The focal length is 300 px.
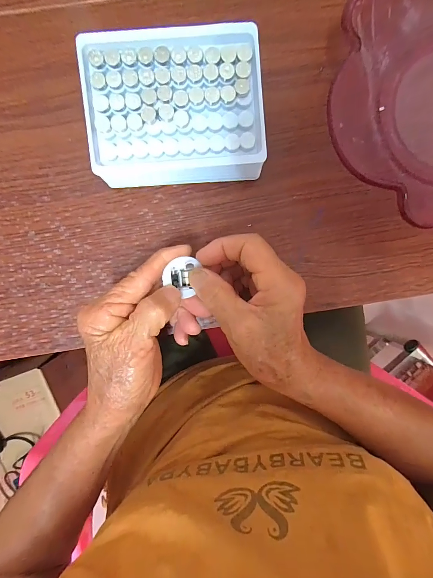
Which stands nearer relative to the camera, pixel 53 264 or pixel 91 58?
pixel 91 58

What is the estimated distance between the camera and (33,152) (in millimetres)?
259

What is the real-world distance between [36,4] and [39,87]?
68 mm

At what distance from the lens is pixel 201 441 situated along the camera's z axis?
265 millimetres

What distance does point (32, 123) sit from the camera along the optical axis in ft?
0.838

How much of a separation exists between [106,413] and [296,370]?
0.439 ft

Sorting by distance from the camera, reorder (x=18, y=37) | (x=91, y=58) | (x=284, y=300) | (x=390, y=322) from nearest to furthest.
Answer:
(x=284, y=300) < (x=91, y=58) < (x=18, y=37) < (x=390, y=322)

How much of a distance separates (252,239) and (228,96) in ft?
0.370

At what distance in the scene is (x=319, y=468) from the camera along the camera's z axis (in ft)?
0.702

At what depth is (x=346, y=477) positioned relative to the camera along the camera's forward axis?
20.4 cm

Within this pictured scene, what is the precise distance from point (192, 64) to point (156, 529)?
31.9 centimetres

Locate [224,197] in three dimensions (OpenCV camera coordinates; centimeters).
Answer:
(0.7, -8.1, 26.7)

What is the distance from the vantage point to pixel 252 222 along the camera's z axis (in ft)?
0.879

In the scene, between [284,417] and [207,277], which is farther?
[284,417]

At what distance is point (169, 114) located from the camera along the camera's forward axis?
22.1cm

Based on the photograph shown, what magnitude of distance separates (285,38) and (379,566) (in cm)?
38.0

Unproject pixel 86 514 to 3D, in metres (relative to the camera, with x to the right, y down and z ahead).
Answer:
(-0.112, 0.195, 0.258)

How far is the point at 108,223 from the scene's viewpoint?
0.877 feet

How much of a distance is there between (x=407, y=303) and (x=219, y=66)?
90.0 centimetres

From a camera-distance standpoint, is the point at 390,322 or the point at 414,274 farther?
the point at 390,322

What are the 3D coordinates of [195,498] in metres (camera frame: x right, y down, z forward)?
(-0.014, 0.145, 0.207)

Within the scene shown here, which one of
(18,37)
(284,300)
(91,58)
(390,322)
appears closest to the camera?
(284,300)

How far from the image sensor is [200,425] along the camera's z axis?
278 millimetres
